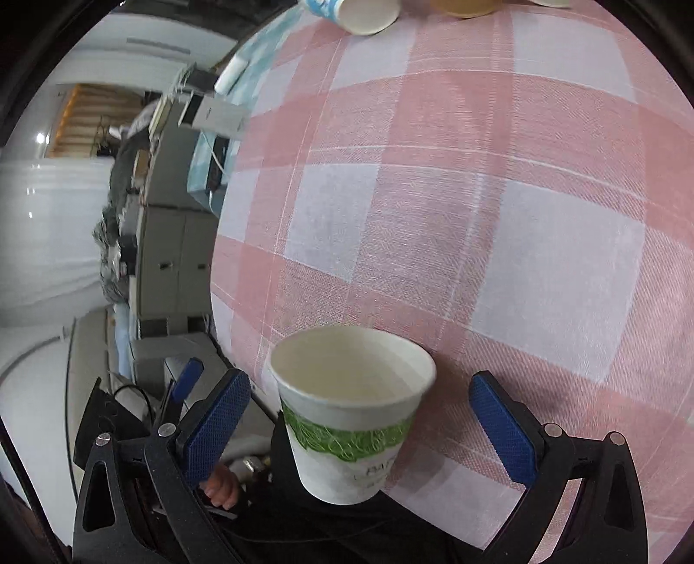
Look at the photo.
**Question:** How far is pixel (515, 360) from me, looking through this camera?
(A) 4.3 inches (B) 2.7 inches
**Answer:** A

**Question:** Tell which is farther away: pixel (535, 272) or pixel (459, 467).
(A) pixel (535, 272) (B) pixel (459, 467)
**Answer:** B

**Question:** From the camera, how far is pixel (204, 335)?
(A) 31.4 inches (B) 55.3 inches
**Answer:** B

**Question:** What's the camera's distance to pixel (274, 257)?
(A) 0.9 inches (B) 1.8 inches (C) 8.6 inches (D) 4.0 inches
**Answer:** C

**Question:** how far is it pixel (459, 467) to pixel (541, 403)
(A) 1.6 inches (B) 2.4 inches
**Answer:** B

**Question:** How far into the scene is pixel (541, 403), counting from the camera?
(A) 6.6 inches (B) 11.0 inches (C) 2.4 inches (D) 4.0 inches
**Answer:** D

